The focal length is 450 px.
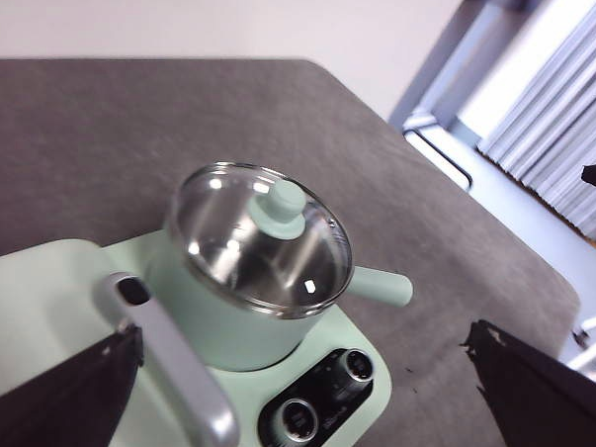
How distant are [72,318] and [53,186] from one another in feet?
0.775

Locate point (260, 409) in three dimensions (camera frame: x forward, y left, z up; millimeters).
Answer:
(351, 29, -146)

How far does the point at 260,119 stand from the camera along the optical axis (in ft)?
2.550

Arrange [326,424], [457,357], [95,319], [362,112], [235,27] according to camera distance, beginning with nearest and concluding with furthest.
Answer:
[95,319], [326,424], [457,357], [235,27], [362,112]

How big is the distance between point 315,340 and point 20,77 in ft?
1.668

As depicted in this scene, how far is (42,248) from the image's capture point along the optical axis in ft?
1.096

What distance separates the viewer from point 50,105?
1.896ft

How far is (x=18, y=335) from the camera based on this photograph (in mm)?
286

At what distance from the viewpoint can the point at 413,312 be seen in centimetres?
59.6

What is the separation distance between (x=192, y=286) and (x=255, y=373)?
104mm

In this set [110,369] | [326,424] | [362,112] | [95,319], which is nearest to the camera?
[110,369]

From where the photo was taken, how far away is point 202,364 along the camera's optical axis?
0.283 m

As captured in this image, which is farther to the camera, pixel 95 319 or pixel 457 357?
pixel 457 357

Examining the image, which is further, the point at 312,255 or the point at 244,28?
the point at 244,28

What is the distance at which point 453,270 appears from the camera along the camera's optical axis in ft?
2.307

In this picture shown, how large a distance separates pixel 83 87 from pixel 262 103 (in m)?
0.301

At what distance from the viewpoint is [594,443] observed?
7.4 cm

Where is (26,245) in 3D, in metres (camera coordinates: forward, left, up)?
(0.427, 0.254, -0.021)

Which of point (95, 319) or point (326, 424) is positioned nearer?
point (95, 319)

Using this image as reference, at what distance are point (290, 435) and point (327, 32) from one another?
95.3 centimetres

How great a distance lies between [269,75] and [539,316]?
664 mm

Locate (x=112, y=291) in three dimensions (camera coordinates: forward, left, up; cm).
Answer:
(29.5, 12.1, -4.4)

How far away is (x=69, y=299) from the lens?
1.036ft
